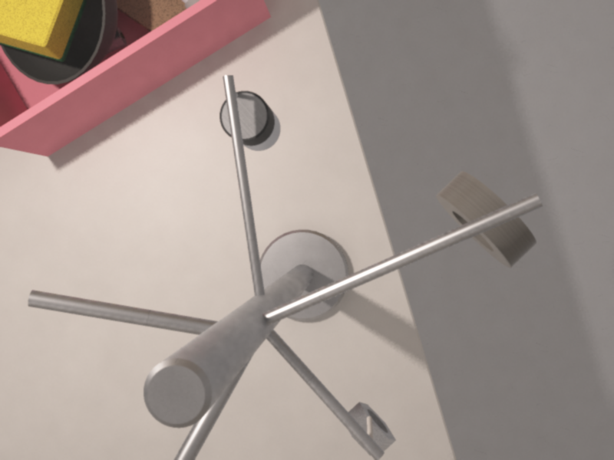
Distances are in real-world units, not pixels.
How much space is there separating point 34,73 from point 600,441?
1.286m

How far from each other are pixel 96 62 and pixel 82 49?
7.0 cm

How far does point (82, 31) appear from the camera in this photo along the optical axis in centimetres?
71.4

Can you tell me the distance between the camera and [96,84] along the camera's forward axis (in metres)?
0.640

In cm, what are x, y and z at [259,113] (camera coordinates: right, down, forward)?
(-3.1, -7.6, 42.7)

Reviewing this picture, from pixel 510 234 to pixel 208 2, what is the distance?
0.398 m

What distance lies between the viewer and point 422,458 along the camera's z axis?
0.721 metres

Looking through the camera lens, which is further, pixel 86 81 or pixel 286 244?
pixel 286 244

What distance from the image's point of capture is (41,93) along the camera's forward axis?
74.7 cm

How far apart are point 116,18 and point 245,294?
0.319 meters

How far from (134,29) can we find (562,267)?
3.340 feet

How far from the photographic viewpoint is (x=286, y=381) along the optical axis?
0.732 meters

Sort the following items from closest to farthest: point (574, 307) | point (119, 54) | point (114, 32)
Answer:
point (119, 54)
point (114, 32)
point (574, 307)

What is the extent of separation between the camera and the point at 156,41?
2.048ft

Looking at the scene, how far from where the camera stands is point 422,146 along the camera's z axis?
1.397 meters

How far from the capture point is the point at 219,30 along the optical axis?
682 mm

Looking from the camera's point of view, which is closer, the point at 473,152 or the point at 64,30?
the point at 64,30

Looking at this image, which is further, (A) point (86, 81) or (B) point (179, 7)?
(B) point (179, 7)

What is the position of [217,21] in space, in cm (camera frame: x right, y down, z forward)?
(-9.0, -20.9, 65.9)

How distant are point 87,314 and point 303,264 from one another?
395 millimetres

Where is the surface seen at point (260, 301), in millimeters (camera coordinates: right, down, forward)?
(-28, 43, 390)

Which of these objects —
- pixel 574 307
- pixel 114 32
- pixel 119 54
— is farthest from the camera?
pixel 574 307

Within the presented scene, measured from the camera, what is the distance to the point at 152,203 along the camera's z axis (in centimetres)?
74.2
